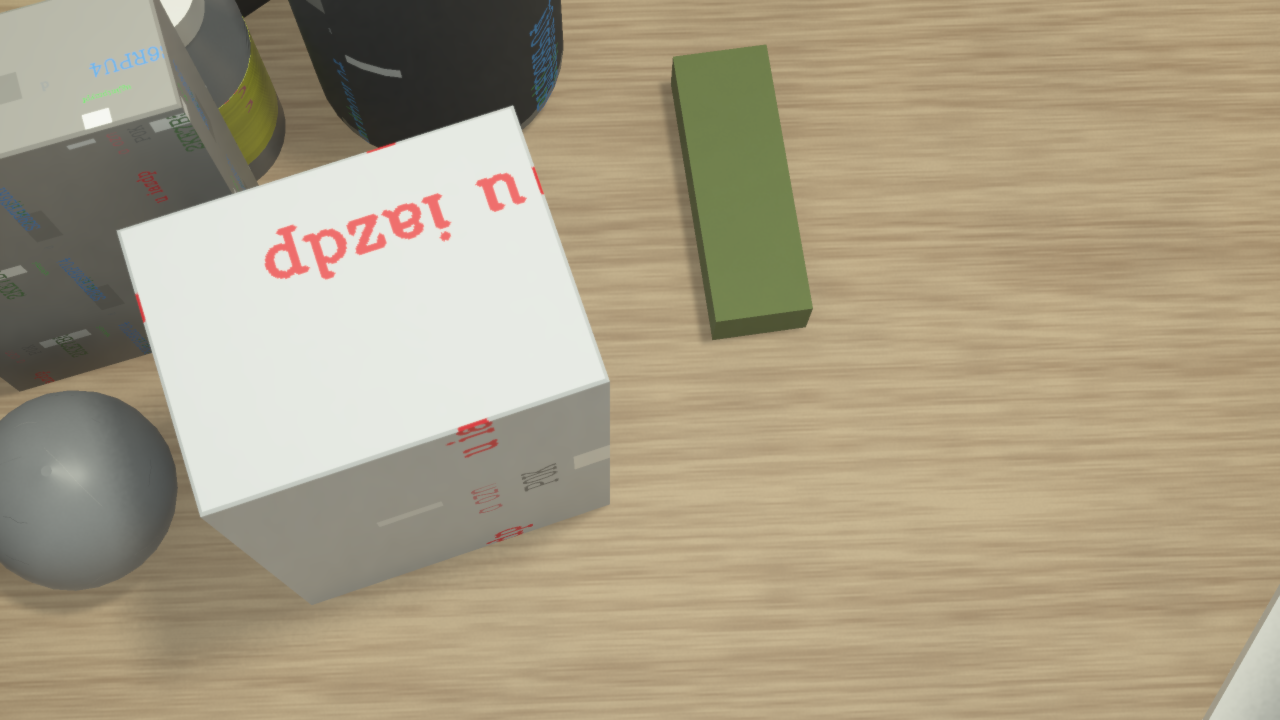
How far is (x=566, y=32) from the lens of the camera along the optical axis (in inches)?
23.89

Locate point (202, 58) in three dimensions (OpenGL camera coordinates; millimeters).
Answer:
(-119, 82, -516)

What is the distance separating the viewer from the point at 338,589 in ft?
1.804

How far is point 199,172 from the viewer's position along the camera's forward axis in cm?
45.9

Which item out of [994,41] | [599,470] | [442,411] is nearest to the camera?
[442,411]

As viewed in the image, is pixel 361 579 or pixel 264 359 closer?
pixel 264 359

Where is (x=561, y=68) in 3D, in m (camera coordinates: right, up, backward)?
(-0.025, 0.093, -0.604)

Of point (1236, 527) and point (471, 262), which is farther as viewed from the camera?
point (1236, 527)

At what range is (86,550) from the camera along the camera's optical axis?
1.698ft

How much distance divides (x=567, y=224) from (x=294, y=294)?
182 millimetres

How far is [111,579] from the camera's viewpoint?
53.3cm

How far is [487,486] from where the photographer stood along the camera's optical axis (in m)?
0.481

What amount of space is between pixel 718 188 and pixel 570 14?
8.3cm

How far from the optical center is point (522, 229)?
0.424 metres

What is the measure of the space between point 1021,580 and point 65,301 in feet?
0.939

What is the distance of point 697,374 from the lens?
0.580m

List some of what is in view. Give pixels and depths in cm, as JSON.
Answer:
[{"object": "block", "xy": [740, 192], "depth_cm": 57.2}]

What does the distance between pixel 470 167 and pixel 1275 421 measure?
284 millimetres
